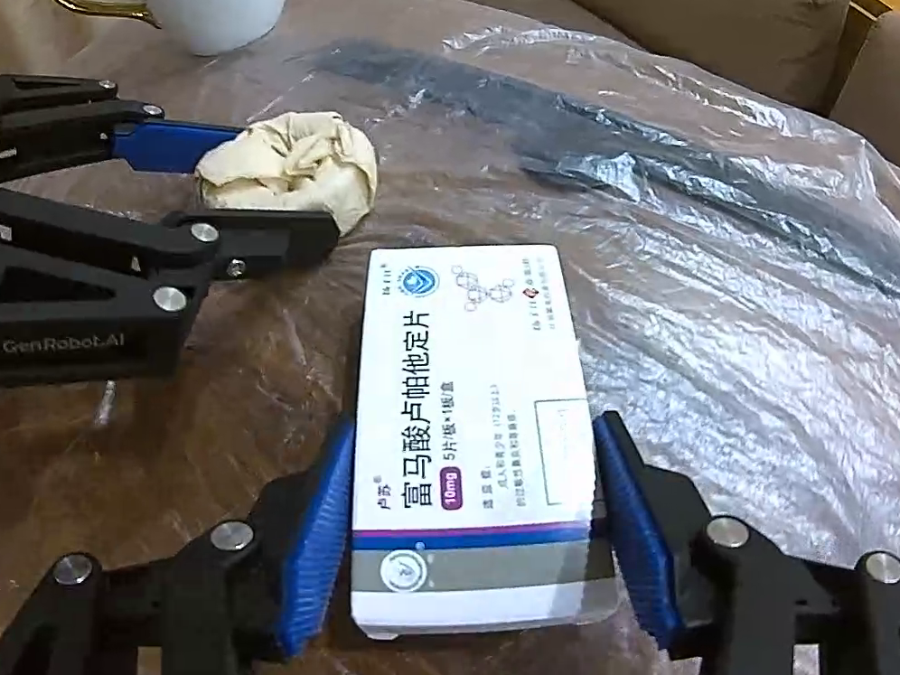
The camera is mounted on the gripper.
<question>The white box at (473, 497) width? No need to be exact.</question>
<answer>Somewhere near 4 centimetres.</answer>
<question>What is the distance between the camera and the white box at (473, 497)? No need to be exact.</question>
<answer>9 centimetres, roughly.</answer>
